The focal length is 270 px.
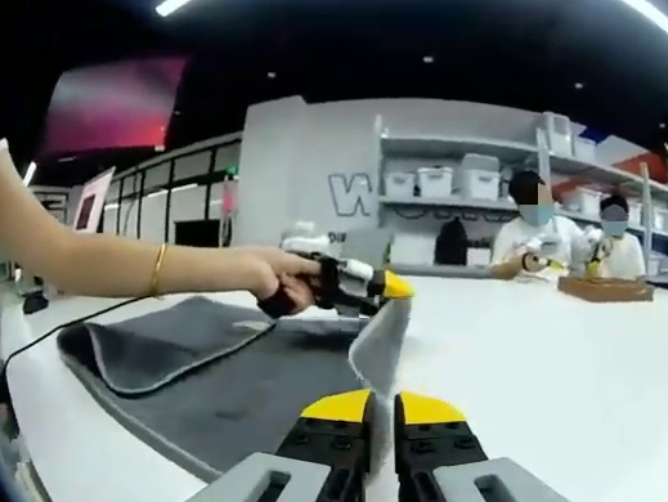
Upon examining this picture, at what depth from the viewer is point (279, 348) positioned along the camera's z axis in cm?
33.4

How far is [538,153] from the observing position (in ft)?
5.930

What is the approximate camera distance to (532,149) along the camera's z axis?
1.797 meters

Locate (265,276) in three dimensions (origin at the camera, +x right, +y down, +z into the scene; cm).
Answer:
(-7.5, 2.6, 29.2)

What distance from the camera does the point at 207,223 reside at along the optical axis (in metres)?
3.322

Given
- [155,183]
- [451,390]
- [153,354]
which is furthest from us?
[155,183]

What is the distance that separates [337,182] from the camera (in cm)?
294.4

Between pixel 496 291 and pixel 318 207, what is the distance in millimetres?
2426

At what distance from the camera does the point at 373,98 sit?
283.5 centimetres

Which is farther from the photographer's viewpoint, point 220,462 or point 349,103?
point 349,103

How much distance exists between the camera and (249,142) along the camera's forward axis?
9.813 ft

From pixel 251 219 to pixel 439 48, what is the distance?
8.633 ft

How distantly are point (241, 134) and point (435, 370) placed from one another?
13.915 ft

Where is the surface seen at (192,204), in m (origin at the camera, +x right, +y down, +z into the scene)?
(-2.326, -0.782, 3.996)

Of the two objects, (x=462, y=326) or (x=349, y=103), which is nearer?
(x=462, y=326)

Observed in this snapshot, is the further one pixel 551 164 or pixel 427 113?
pixel 427 113

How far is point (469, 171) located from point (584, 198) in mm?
1293

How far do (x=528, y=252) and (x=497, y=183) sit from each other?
1.247m

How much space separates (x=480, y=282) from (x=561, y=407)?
2.910 ft

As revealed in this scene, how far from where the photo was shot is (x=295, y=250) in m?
0.348

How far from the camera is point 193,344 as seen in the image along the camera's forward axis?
31.3 cm

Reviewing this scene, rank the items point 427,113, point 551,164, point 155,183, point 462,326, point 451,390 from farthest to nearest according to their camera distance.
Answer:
1. point 155,183
2. point 427,113
3. point 551,164
4. point 462,326
5. point 451,390

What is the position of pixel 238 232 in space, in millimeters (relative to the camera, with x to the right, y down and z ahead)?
(-1105, -223, 3028)
